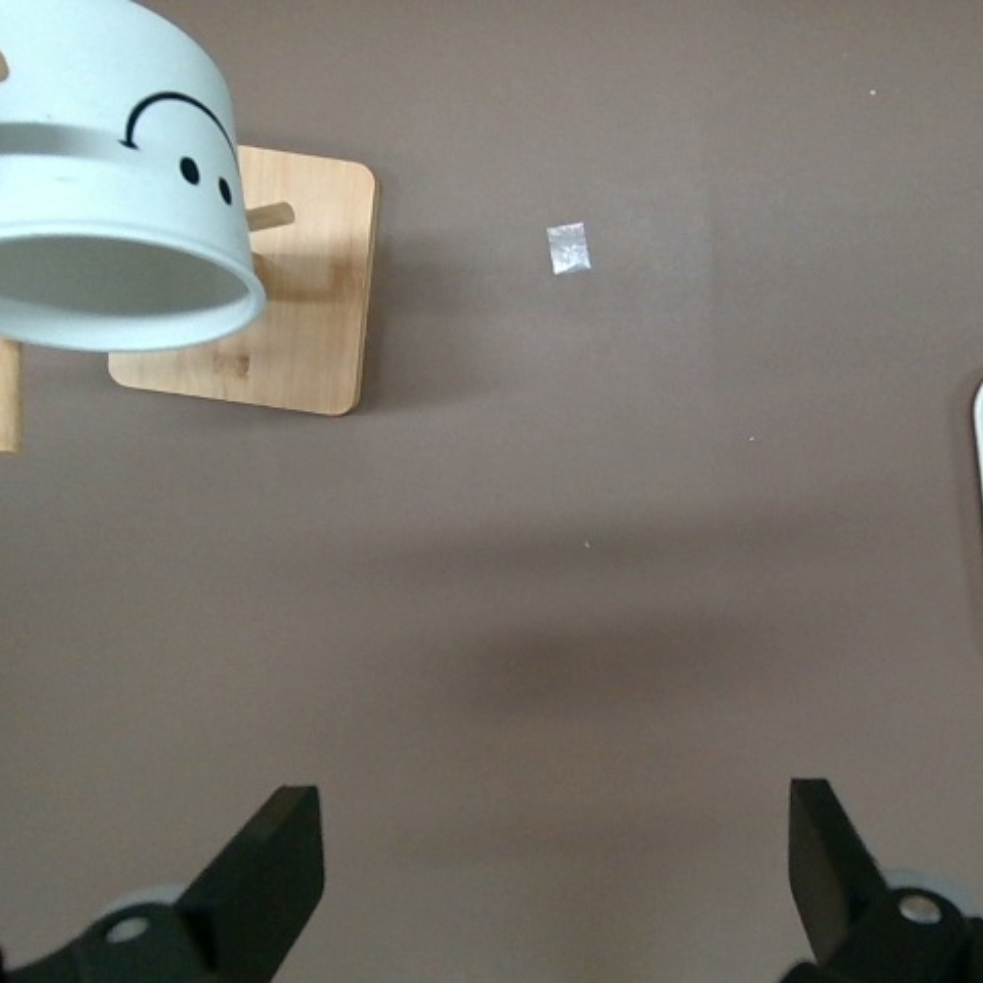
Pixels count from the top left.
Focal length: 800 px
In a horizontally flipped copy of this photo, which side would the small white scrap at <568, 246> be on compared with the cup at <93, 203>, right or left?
Left.
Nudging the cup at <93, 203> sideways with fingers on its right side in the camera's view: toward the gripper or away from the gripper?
Away from the gripper.
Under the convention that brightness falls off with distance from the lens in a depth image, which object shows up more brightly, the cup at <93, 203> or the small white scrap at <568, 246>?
The cup.
